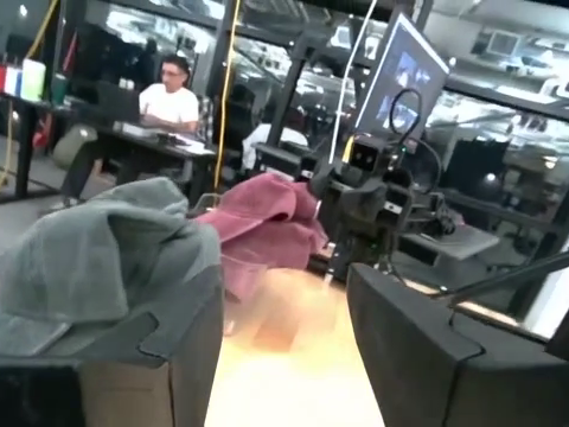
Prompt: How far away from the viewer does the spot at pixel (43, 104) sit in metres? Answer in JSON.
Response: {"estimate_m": 2.29}

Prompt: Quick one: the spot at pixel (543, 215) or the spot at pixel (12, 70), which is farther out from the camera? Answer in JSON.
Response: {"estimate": "spot at pixel (543, 215)"}

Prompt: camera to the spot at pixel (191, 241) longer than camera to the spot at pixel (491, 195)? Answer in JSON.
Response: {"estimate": false}

